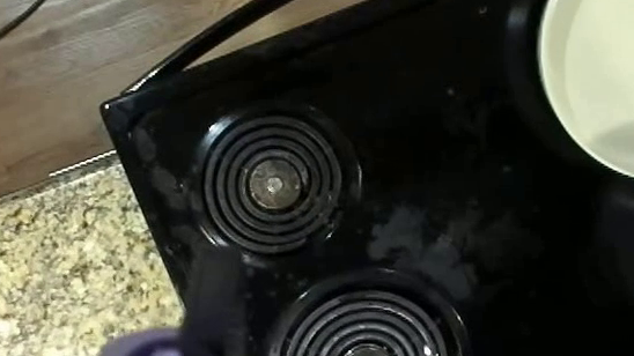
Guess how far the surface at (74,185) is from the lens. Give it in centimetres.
95.0 centimetres.
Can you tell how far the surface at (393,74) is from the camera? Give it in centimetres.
91.0 centimetres.
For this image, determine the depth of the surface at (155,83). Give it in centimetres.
89.2 centimetres.
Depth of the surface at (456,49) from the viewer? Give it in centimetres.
91.3 centimetres.
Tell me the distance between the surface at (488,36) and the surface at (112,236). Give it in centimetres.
47.2 centimetres.
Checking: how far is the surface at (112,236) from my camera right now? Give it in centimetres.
96.0 centimetres.
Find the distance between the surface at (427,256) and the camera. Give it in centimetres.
93.7 centimetres.
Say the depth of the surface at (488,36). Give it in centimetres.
91.5 centimetres.
